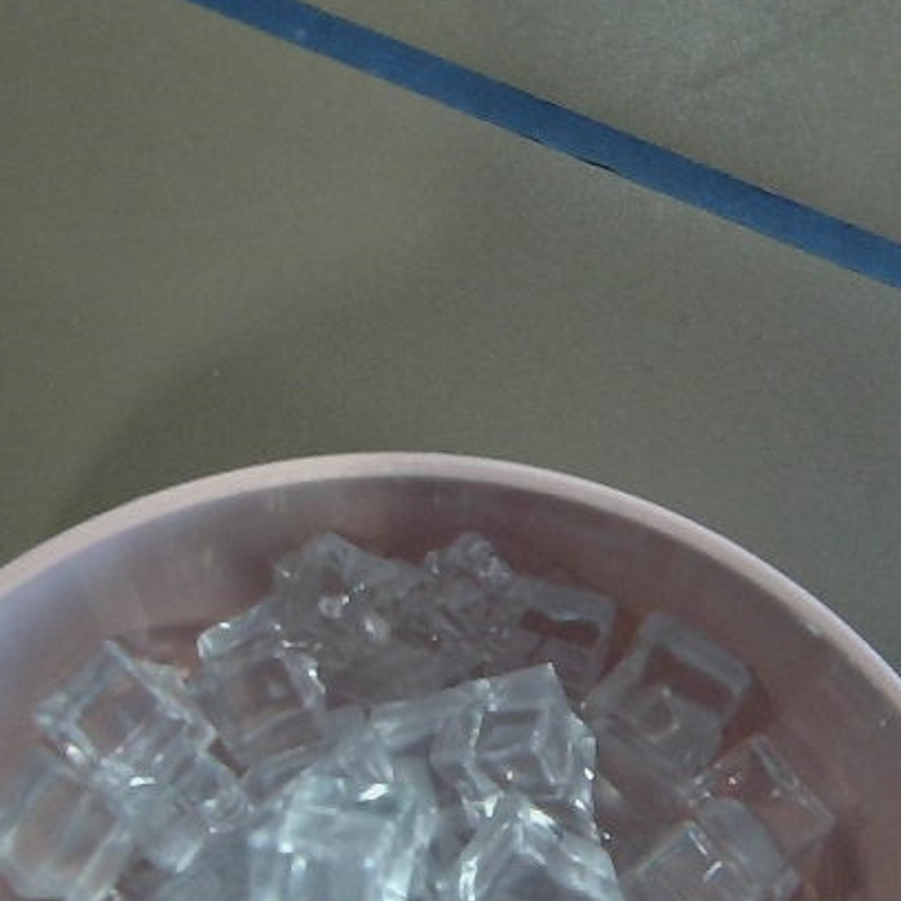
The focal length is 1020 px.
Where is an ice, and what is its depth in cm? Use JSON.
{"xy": [49, 835], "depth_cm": 19.6}
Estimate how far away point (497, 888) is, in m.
0.182
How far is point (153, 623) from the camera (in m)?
0.198
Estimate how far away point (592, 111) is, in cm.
24.8
